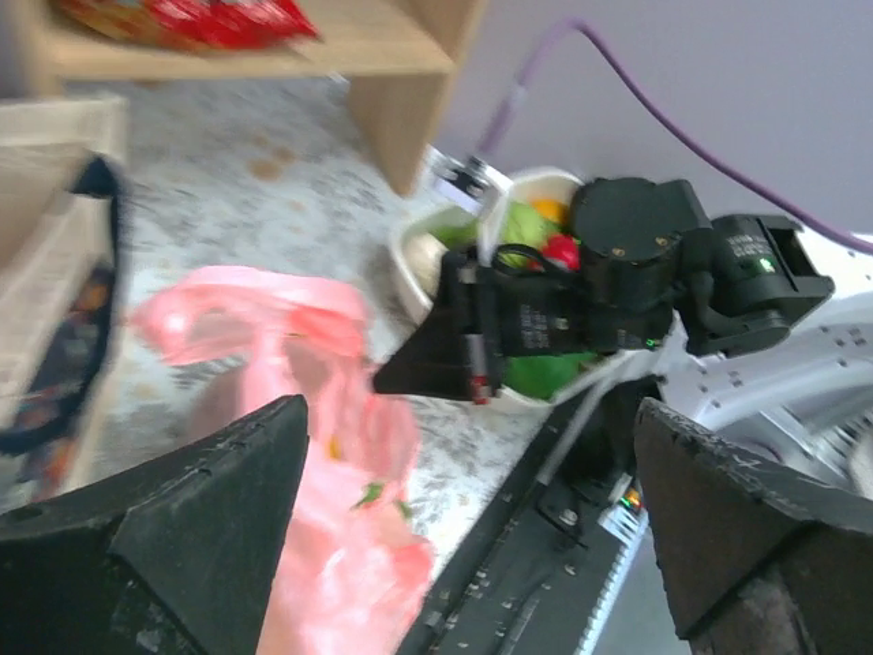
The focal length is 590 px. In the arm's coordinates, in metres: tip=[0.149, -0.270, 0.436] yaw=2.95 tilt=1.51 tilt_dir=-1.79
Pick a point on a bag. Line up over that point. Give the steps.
Bag: at (303, 341)
Where the gripper would land: (279, 645)
Gap right in the image ≈ -0.037 m, after correcting for the viewing angle (in raw pixels, the point is right of the landing spot)
Gap up in the image ≈ 0.142 m
Image right, in the arm's axes = (cos(yaw), sin(yaw)) = (cos(2.95), sin(2.95)) = (-0.982, 0.190)
Image up, in the arm's axes = (-sin(yaw), cos(yaw)) = (-0.190, -0.982)
Move = gap right × image right + gap up × image up = -0.037 × (-0.982, 0.190) + 0.142 × (-0.190, -0.982) = (0.009, -0.146) m
New position = tip + move = (0.149, -0.270) + (0.009, -0.146) = (0.158, -0.416) m
Distance to move = √(0.009² + (-0.146)²) = 0.146 m
Lined up to begin with (within 0.02 m)? 0.146 ≥ 0.02, so no
